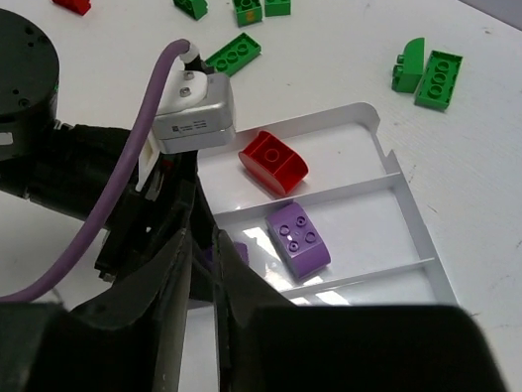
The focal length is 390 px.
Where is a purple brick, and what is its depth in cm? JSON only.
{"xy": [298, 241], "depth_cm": 33.1}
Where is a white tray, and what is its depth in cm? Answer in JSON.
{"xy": [355, 196], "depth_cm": 37.8}
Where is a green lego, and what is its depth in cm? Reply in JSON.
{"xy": [243, 50], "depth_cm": 45.5}
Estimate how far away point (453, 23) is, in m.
0.437
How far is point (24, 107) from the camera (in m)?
0.173
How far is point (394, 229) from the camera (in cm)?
36.0
